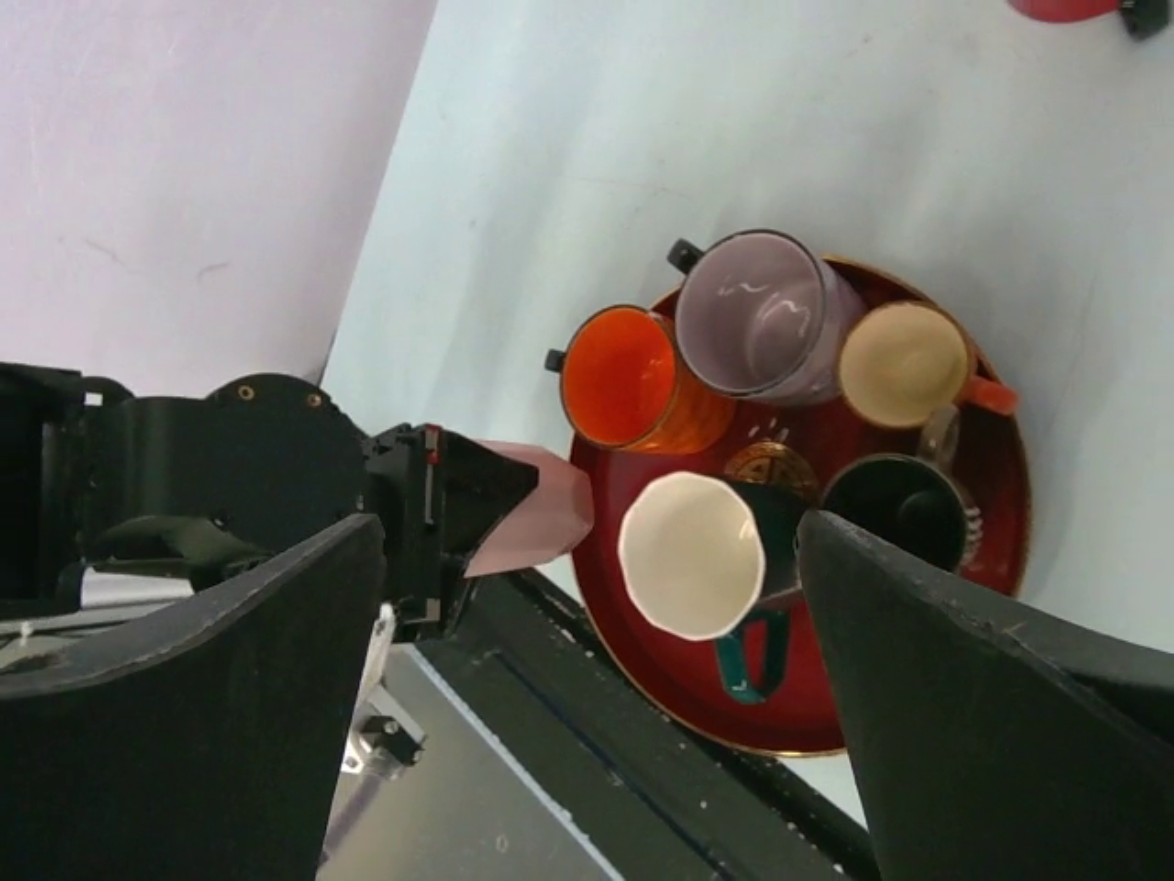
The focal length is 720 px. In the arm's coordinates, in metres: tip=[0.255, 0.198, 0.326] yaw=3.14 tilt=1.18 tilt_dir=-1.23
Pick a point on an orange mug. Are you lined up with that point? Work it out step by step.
Orange mug: pixel (633, 399)
Where the gripper would land if lowered vertically: (965, 547)
Offset right in the image ≈ -0.190 m
Offset up in the image ≈ 0.104 m
Image right, in the arm's axes = (cos(yaw), sin(yaw)) = (cos(3.14), sin(3.14)) = (-1.000, 0.002)
Image up, in the arm's axes = (-sin(yaw), cos(yaw)) = (-0.002, -1.000)
Move = offset right × image right + offset up × image up = -0.190 × (-1.000, 0.002) + 0.104 × (-0.002, -1.000) = (0.190, -0.104) m
Goal = tip + move = (0.255, 0.198) + (0.190, -0.104) = (0.445, 0.094) m
Distance to move = √(0.190² + (-0.104)²) = 0.217 m
Lined up (within 0.02 m)? 0.217 ≥ 0.02, so no
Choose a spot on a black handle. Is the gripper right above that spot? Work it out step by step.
Black handle: pixel (683, 256)
Where the gripper would land if lowered vertically: (965, 547)
Offset right in the image ≈ -0.120 m
Offset up in the image ≈ 0.173 m
Image right, in the arm's axes = (cos(yaw), sin(yaw)) = (cos(3.14), sin(3.14)) = (-1.000, 0.002)
Image up, in the arm's axes = (-sin(yaw), cos(yaw)) = (-0.002, -1.000)
Move = offset right × image right + offset up × image up = -0.120 × (-1.000, 0.002) + 0.173 × (-0.002, -1.000) = (0.120, -0.173) m
Goal = tip + move = (0.255, 0.198) + (0.120, -0.173) = (0.375, 0.025) m
Distance to move = √(0.120² + (-0.173)²) = 0.211 m
Lined up (within 0.02 m)? 0.211 ≥ 0.02, so no
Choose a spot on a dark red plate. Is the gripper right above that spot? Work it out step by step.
Dark red plate: pixel (674, 670)
Where the gripper would land if lowered vertically: (965, 547)
Offset right in the image ≈ -0.190 m
Offset up in the image ≈ -0.079 m
Image right, in the arm's axes = (cos(yaw), sin(yaw)) = (cos(3.14), sin(3.14)) = (-1.000, 0.002)
Image up, in the arm's axes = (-sin(yaw), cos(yaw)) = (-0.002, -1.000)
Move = offset right × image right + offset up × image up = -0.190 × (-1.000, 0.002) + (-0.079) × (-0.002, -1.000) = (0.190, 0.079) m
Goal = tip + move = (0.255, 0.198) + (0.190, 0.079) = (0.445, 0.277) m
Distance to move = √(0.190² + 0.079²) = 0.206 m
Lined up (within 0.02 m)? 0.206 ≥ 0.02, so no
